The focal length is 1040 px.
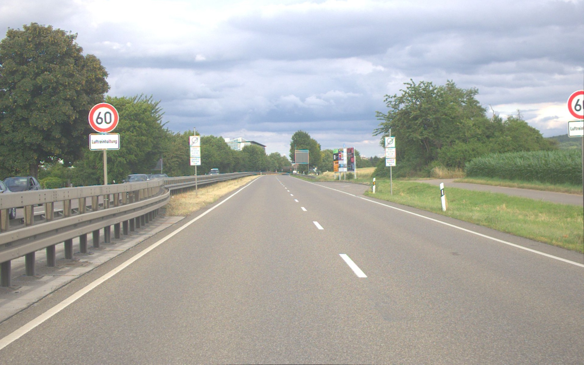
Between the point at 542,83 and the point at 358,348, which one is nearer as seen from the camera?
the point at 358,348

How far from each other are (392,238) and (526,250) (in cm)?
419

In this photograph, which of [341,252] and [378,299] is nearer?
[378,299]

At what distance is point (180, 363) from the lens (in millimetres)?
8134

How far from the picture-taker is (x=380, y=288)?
13.2 m

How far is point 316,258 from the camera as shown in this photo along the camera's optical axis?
17.7 m

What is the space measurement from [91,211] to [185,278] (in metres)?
4.53

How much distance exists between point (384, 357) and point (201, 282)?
581cm

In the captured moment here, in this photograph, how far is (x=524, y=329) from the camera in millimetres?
9862

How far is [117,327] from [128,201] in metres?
12.4

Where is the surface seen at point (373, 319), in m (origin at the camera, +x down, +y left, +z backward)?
(1.41, -0.84, -10.48)

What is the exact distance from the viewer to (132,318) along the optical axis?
10542 mm

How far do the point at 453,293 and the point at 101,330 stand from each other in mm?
4873

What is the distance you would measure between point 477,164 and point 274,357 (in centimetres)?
7180

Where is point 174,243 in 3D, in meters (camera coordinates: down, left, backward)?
(1.30, 2.33, -21.06)

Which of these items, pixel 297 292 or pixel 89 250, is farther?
pixel 89 250

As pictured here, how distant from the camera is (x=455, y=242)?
21.5m

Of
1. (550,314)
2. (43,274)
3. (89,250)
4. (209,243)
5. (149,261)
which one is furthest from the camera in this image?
(209,243)

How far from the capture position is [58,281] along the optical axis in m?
13.9

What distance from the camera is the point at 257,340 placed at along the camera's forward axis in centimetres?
919

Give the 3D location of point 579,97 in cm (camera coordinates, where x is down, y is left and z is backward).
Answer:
(-164, -586, -2110)

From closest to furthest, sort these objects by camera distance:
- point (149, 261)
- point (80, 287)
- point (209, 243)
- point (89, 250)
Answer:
point (80, 287) → point (149, 261) → point (89, 250) → point (209, 243)

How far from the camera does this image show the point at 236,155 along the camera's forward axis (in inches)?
2368
